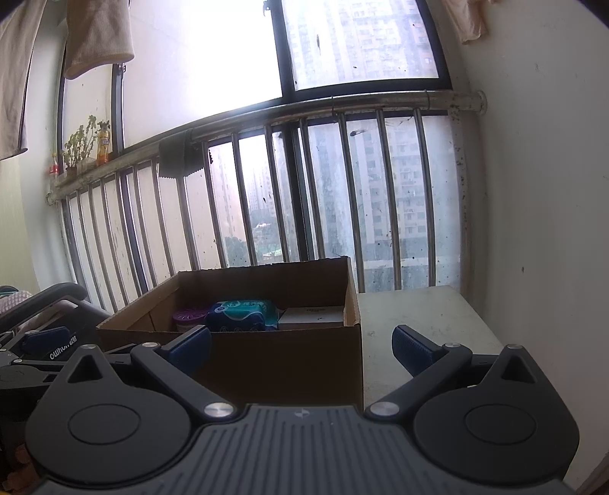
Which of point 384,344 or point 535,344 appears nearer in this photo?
point 384,344

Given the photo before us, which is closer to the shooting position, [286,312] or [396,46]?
[286,312]

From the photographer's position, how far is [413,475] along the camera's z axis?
0.112 feet

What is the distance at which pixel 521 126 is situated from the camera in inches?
21.45

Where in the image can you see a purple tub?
[188,319]

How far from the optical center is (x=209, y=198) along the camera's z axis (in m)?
0.95

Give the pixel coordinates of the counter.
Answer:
(418, 316)

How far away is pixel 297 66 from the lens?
2.900 ft

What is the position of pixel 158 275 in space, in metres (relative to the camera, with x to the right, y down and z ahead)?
(-0.622, 0.057, 1.087)

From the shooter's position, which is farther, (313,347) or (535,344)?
(535,344)

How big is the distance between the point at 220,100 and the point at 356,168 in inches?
24.28

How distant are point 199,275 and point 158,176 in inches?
28.48

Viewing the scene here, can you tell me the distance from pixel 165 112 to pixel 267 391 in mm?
1245

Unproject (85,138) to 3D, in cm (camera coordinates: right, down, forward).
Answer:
(-110.0, -61.9, 100.4)

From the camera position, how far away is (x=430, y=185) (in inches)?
33.48

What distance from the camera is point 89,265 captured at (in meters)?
1.15

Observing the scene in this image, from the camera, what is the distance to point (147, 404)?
51 millimetres

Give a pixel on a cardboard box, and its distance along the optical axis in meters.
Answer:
(289, 365), 0.244 meters

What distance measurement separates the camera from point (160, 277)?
1.09m

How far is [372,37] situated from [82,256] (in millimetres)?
1690
